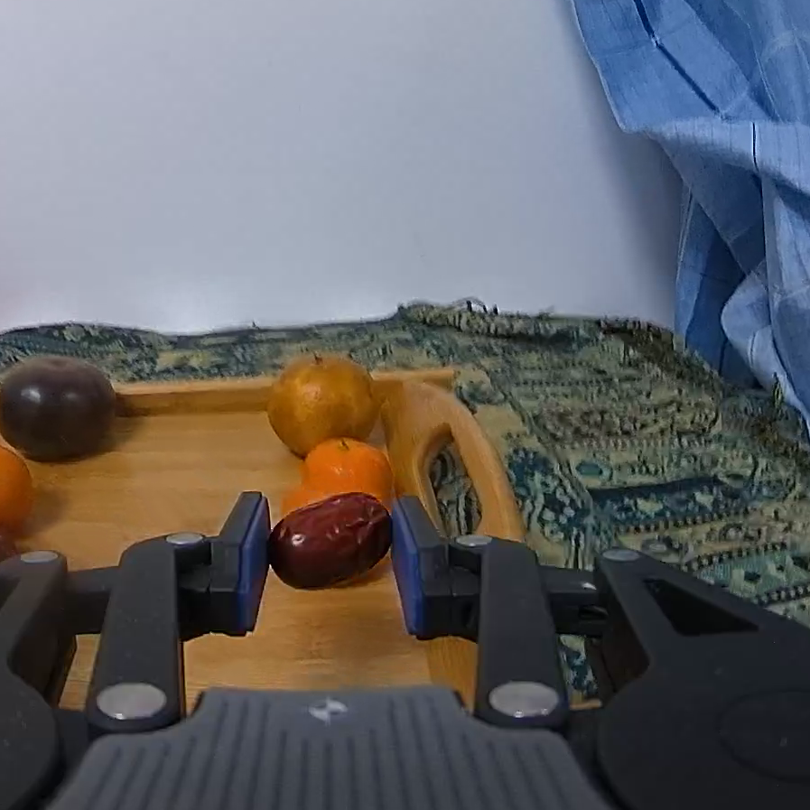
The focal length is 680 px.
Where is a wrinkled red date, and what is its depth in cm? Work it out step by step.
Location: (336, 537)
Edges: (316, 502), (344, 580)
Size in pixels = sqrt((344 - 316)**2 + (580 - 502)**2) = 83 px
Physical size ~ 1.7 cm
Depth = focal length * physical size / size in pixels = 680 * 1.7 / 83 = 13.9 cm
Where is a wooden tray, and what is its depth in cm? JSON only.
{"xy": [190, 444], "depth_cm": 34.4}
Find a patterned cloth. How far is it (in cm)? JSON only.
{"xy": [621, 440], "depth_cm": 34.0}
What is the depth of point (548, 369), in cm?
45.7
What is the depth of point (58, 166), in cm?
63.8
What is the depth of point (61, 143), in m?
0.631
